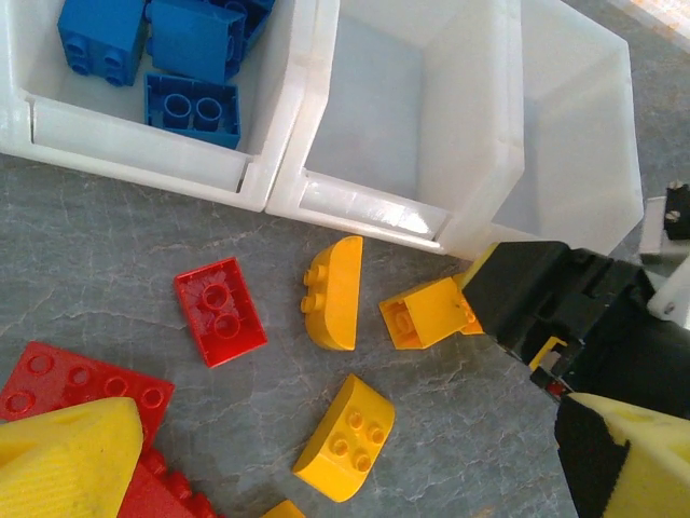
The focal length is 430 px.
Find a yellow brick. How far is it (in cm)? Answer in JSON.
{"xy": [341, 452], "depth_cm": 22.3}
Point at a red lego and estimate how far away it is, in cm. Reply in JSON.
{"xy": [219, 308], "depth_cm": 21.2}
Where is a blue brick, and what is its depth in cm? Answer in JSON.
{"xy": [101, 31], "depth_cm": 20.2}
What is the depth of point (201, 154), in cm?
20.1
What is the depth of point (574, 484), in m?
0.09
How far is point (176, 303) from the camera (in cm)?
22.4
